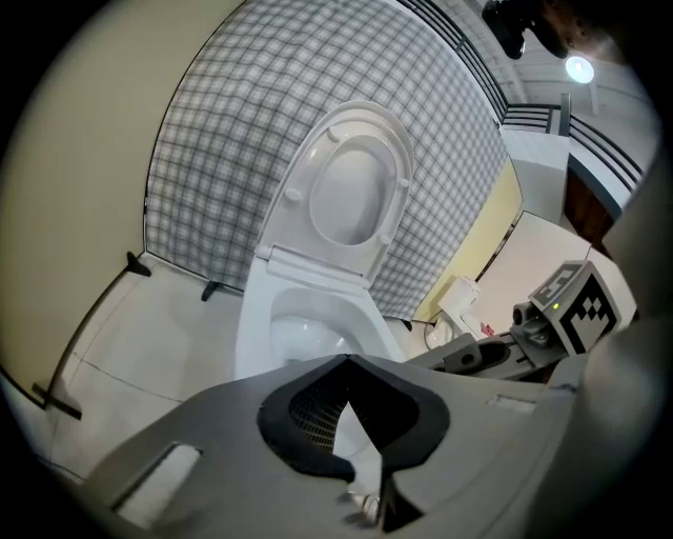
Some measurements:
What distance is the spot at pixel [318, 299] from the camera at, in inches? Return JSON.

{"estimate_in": 16.9}

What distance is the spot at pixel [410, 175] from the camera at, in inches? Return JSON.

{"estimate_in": 16.5}

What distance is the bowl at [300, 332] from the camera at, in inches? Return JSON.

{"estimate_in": 17.9}

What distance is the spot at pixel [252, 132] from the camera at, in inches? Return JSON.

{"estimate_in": 17.3}

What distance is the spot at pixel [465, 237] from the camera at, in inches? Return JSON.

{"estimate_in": 39.3}

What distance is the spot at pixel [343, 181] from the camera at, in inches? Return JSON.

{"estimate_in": 16.9}

